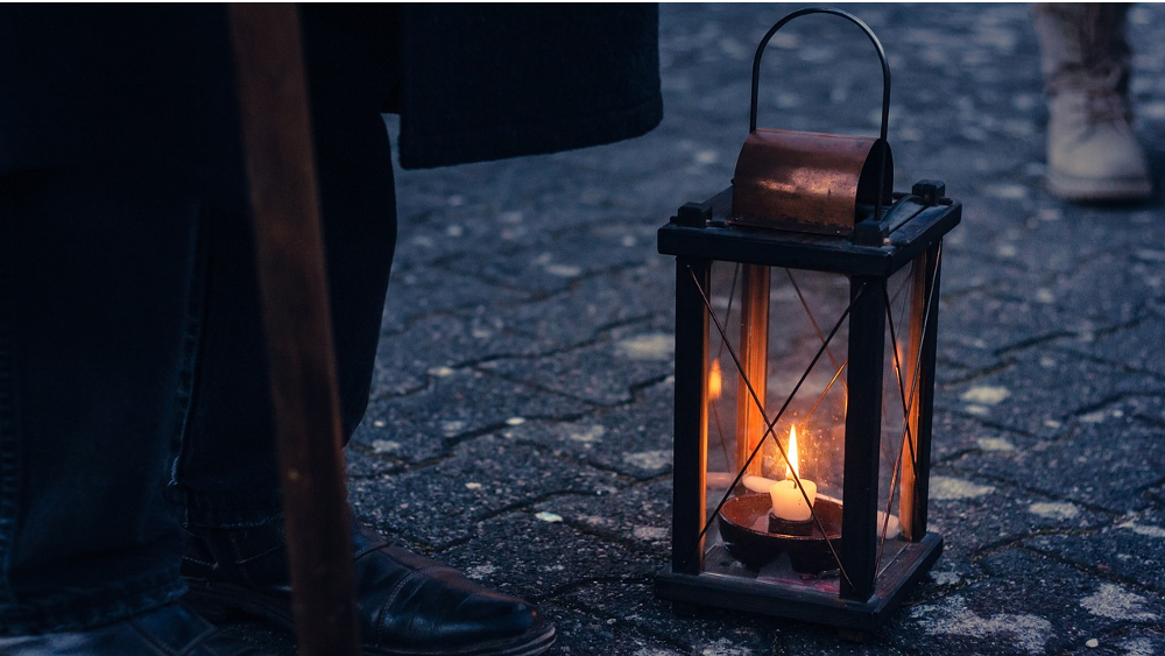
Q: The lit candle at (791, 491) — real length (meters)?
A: 0.067
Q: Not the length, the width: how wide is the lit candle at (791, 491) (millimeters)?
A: 34
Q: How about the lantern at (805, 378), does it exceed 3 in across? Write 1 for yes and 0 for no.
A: 1
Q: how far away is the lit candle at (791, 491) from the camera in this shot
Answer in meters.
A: 1.484
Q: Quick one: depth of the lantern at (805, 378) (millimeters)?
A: 1469
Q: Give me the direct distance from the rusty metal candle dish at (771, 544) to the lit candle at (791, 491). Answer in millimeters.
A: 41
